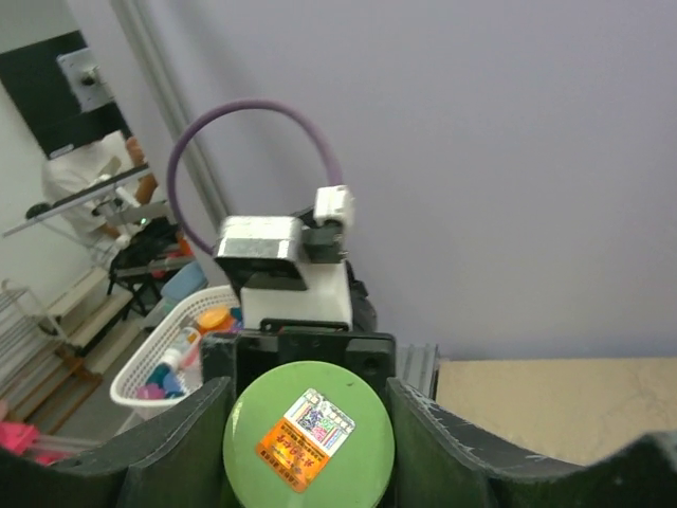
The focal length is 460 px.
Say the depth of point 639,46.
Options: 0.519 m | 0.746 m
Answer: 0.519 m
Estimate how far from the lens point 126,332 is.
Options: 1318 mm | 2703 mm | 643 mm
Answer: 2703 mm
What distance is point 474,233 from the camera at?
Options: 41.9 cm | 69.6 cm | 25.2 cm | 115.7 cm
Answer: 69.6 cm
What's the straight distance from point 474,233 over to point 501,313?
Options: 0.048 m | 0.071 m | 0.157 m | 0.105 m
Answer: 0.157 m
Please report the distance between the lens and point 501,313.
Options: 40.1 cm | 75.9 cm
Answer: 75.9 cm
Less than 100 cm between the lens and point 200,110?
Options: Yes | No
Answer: Yes
